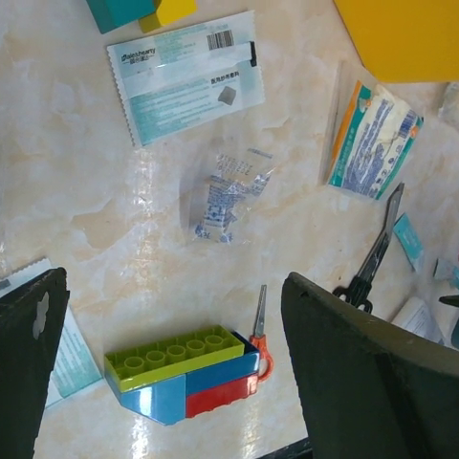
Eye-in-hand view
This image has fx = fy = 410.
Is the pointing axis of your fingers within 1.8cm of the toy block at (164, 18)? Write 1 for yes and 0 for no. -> 0
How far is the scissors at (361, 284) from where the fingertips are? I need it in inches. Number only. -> 12.0
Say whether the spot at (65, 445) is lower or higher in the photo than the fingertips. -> lower
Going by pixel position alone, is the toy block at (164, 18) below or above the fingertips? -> above
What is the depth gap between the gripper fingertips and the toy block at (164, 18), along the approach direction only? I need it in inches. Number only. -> 5.8
